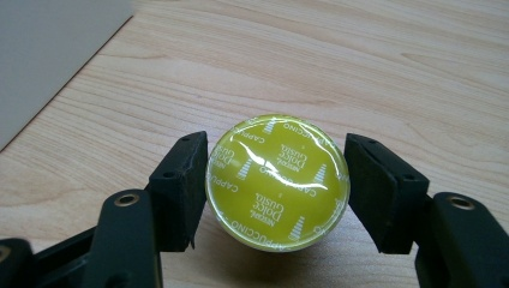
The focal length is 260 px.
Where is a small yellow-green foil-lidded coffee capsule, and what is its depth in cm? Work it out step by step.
Pixel: (277, 183)
Edges: (277, 115), (277, 251)
Span in the image = 251 − 115 = 136 px
Real span ≈ 4.4 cm
Distance = focal length × real span ÷ span in the image = 260 × 4.4 ÷ 136 = 8.4 cm
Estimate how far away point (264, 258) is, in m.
0.116
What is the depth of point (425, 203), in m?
0.072
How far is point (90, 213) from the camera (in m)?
0.121
